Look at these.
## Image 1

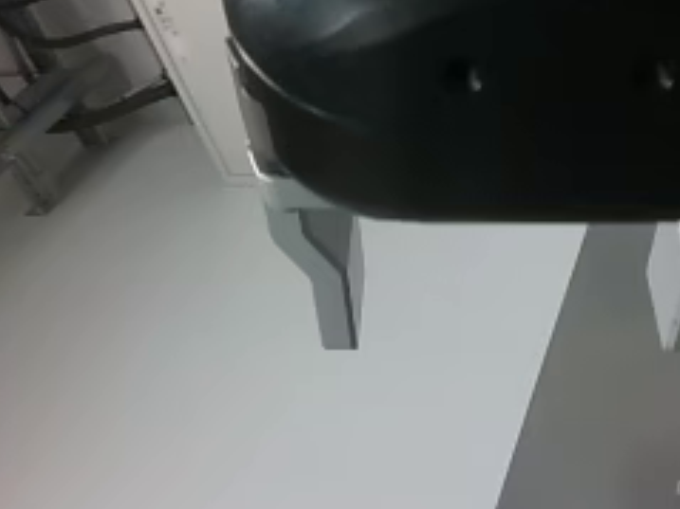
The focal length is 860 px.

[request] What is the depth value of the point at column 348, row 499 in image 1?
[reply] Approximately 1.1 m
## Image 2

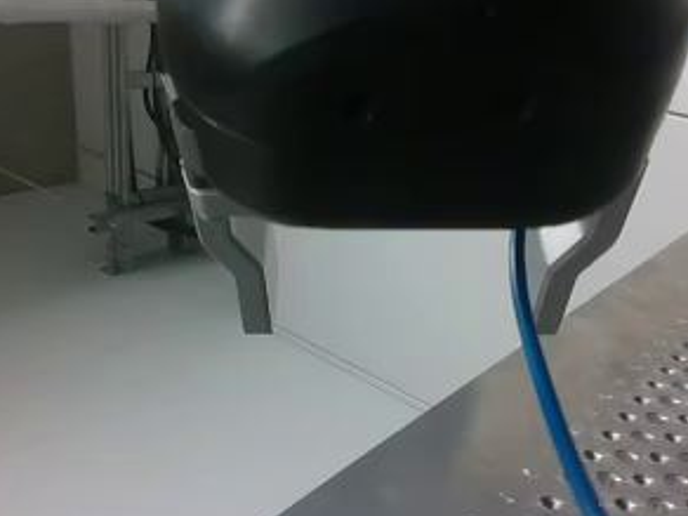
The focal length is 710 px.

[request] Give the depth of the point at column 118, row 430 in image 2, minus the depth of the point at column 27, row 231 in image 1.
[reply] -0.5 m
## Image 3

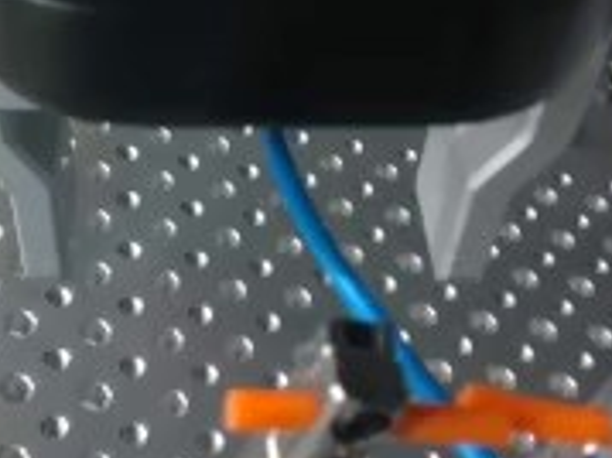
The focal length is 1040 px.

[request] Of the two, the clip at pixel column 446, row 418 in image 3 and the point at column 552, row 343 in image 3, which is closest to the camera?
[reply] The clip at pixel column 446, row 418 in image 3
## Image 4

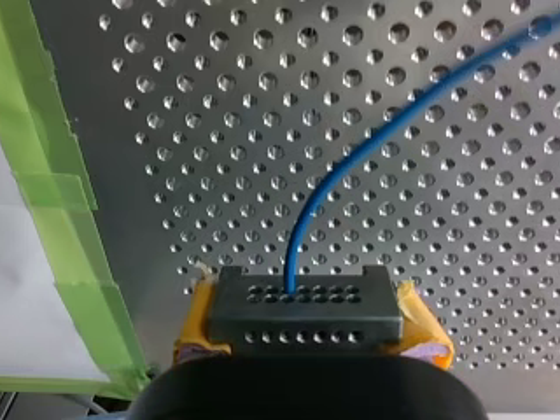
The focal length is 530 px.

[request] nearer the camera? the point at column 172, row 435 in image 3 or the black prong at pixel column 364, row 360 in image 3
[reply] The black prong at pixel column 364, row 360 in image 3
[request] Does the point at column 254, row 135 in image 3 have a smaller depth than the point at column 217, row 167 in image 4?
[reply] No
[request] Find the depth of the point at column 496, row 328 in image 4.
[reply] Approximately 0.4 m
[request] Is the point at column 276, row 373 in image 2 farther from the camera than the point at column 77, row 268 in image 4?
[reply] Yes
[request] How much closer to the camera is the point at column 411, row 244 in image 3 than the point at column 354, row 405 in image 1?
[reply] 0.9 m
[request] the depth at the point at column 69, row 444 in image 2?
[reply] Approximately 1.3 m
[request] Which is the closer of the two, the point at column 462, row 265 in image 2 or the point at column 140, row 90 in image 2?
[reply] The point at column 462, row 265 in image 2
